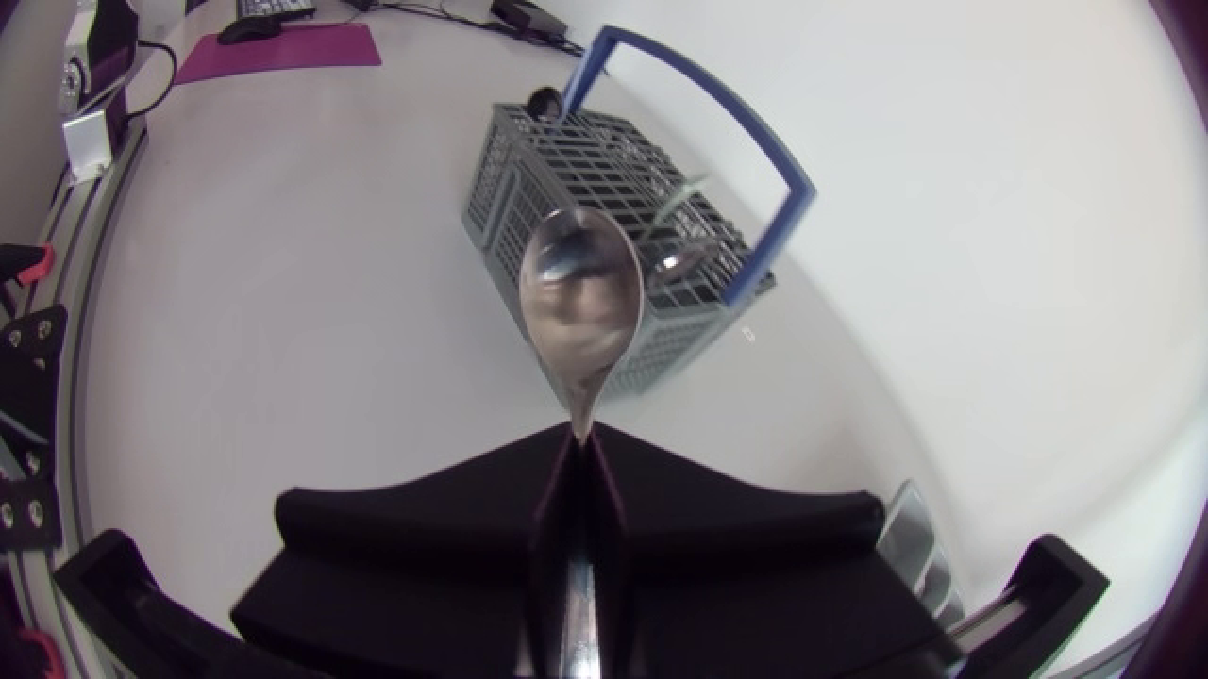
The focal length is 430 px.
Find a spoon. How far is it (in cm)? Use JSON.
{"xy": [580, 272], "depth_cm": 8.9}
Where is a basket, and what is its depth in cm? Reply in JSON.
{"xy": [572, 161], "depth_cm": 28.9}
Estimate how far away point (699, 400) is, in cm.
36.6
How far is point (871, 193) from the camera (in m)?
0.54
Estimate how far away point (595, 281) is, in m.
0.09
